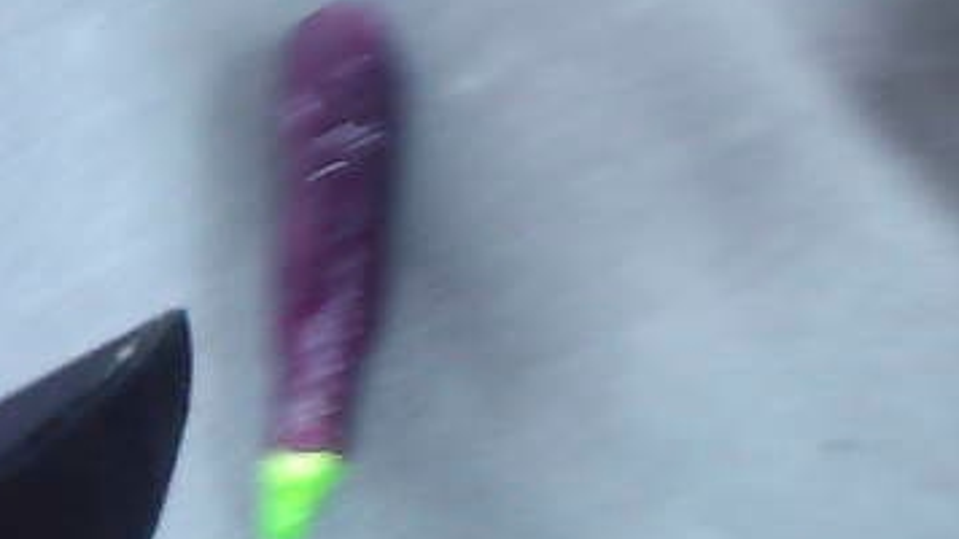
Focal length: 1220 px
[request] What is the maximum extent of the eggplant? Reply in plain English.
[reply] In real life, the eggplant is about 172 mm long.
